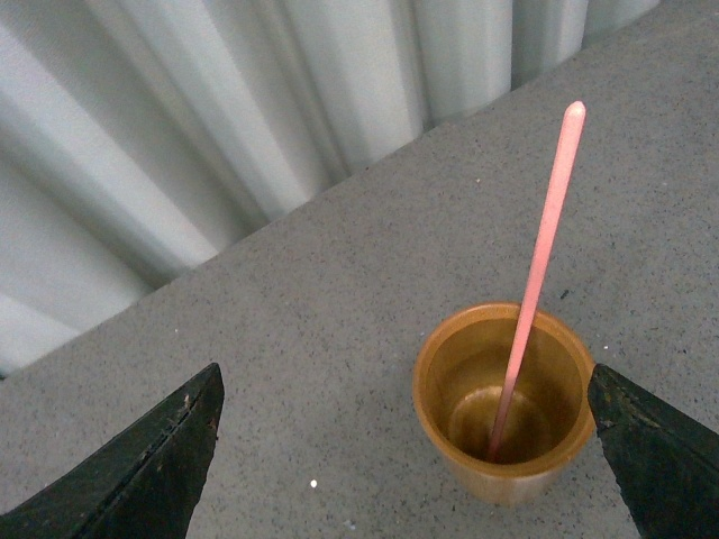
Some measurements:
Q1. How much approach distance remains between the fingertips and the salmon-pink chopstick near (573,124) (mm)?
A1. roughly 98 mm

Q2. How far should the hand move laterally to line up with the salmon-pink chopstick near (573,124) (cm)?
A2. right: 7.2 cm

